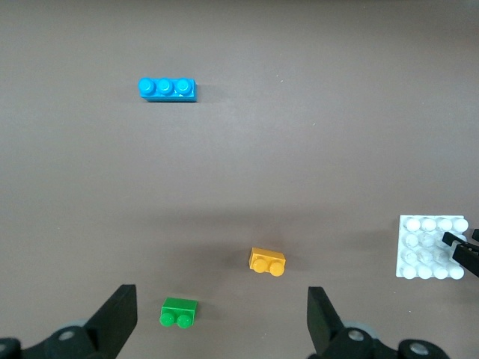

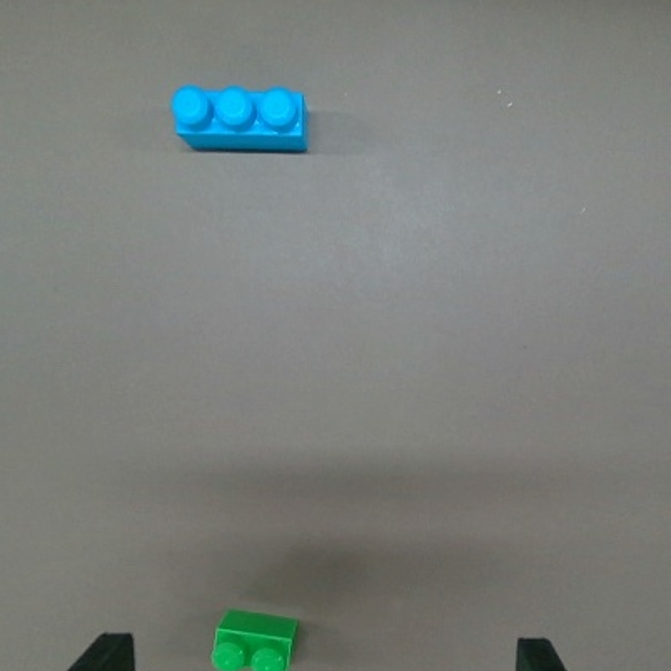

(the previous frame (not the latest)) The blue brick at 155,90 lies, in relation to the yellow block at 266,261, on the left side of it in the image.
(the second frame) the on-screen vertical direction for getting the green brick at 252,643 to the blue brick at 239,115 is up
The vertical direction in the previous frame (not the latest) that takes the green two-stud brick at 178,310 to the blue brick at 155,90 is up.
